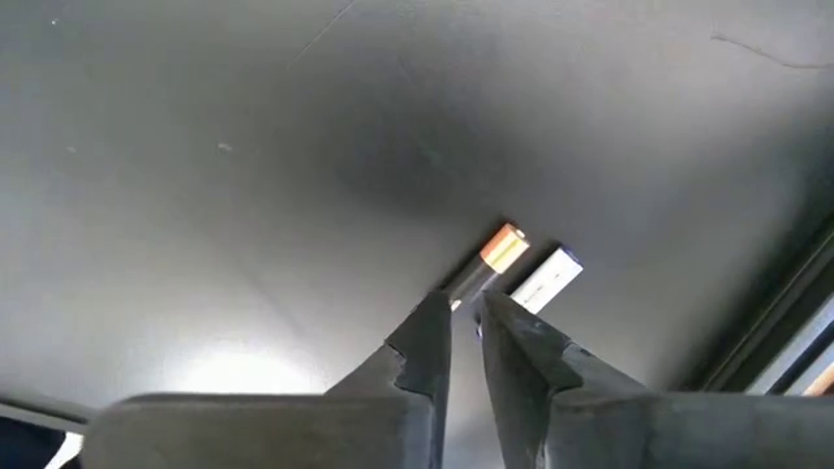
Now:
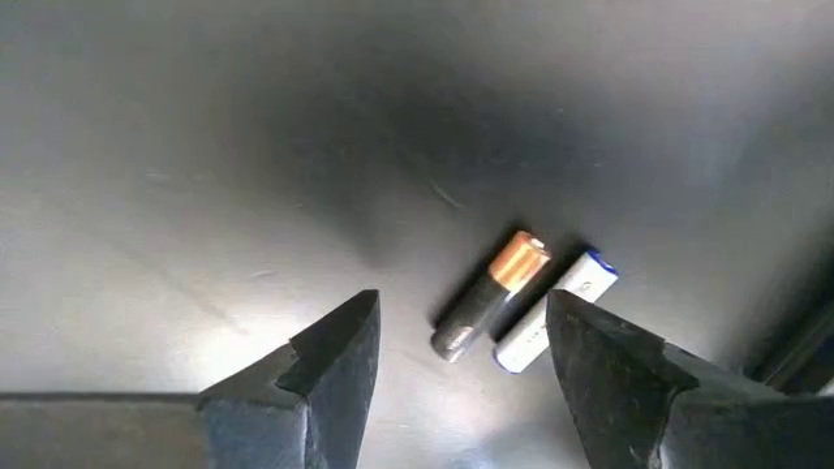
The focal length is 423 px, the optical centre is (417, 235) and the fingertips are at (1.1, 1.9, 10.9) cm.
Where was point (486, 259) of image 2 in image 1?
[479, 244]
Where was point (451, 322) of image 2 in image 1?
[446, 295]
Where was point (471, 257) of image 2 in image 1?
[468, 241]
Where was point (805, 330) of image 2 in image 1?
[740, 334]
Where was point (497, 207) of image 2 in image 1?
[491, 203]
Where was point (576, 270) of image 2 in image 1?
[550, 261]
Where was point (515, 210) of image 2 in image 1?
[505, 207]
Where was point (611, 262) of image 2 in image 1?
[578, 256]
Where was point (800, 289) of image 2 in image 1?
[739, 300]
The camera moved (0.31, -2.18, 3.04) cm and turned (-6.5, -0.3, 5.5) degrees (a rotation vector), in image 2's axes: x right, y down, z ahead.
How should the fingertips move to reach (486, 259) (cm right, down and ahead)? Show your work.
Match in image 1: (479, 244)
Lens distortion: small
Corrected for the turn = (479, 244) rotated by (6.5, 0.3, -5.5) degrees = (480, 190)
Parallax in y = 190 − 259 = -69 px
Pixels from centre = 190 − 235 = -45 px
Depth = (focal length × move down − pixels from centre × move ahead) / parallax = (423 × (-2.18) − (-45) × 3.04) / (-69) = (-922.14 − (-136.8)) / (-69) = -785.34 / (-69) = 11.4 cm
Right of the camera = (x − centre x) × depth / focal length = (486 − 417) × 11.4 / 423 = 1.9 cm
Down from the camera = (y − centre y) × depth / focal length = (259 − 235) × 11.4 / 423 = 0.6 cm
Offset = (right, down, depth) − fingertips = (1.9, 0.6, 11.4) − (1.1, 1.9, 10.9) = (0.8, -1.3, 0.5) cm
Between the fingers? maybe
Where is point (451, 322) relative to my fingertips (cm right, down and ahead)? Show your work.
Match in image 1: (446, 295)
Lens distortion: small
Corrected for the turn = (446, 295) rotated by (6.5, 0.3, -5.5) degrees = (451, 244)
Parallax in y = 244 − 322 = -78 px
Pixels from centre = 244 − 235 = 9 px
Depth = (focal length × move down − pixels from centre × move ahead) / parallax = (423 × (-2.18) − 9 × 3.04) / (-78) = (-922.14 − 27.36) / (-78) = -949.5 / (-78) = 12.2 cm
Right of the camera = (x − centre x) × depth / focal length = (451 − 417) × 12.2 / 423 = 1.0 cm
Down from the camera = (y − centre y) × depth / focal length = (322 − 235) × 12.2 / 423 = 2.5 cm
Offset = (right, down, depth) − fingertips = (1.0, 2.5, 12.2) − (1.1, 1.9, 10.9) = (-0.1, 0.6, 1.3) cm
Between the fingers? maybe
